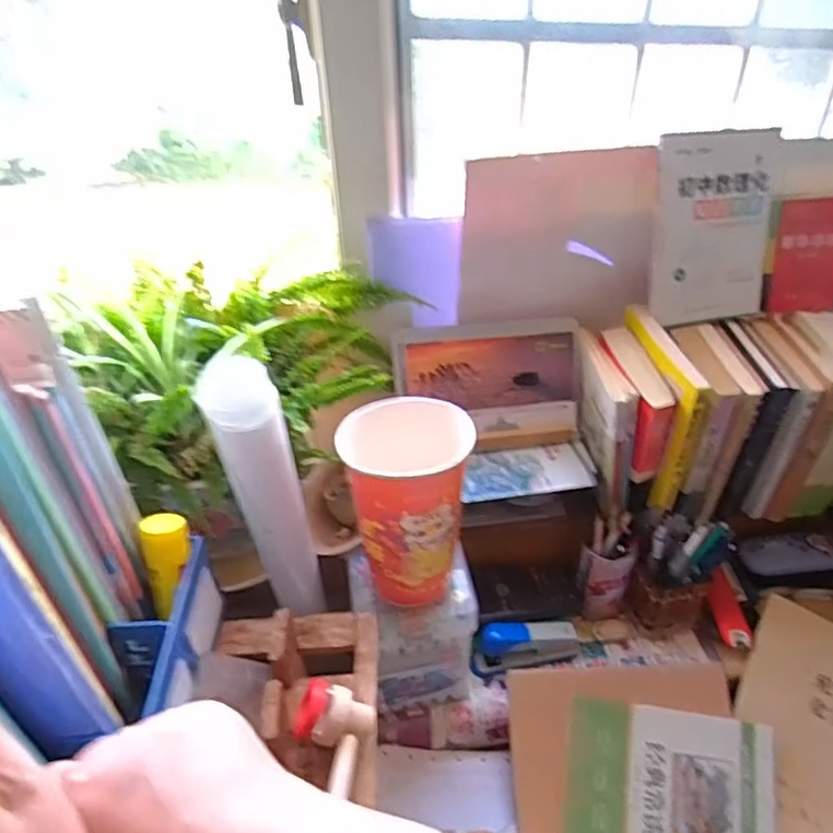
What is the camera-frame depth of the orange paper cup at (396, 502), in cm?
60.6
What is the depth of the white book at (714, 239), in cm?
74.7
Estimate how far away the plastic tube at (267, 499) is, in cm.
58.5
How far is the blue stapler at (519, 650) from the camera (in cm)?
76.9
